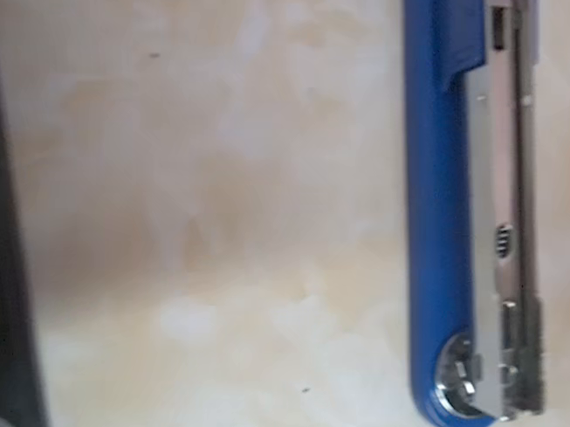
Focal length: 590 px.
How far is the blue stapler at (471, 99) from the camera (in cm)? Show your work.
True span ≈ 3.7 cm
Opposite edges: (405, 101), (531, 99)
Apparent span = √((531 - 405)² + (101 - 99)²) = 126 px
Depth = focal length · true span / apparent span = 590 · 3.7 / 126 = 17.3 cm
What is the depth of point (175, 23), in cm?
16.1
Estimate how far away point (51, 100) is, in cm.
15.3
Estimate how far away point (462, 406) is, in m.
0.189
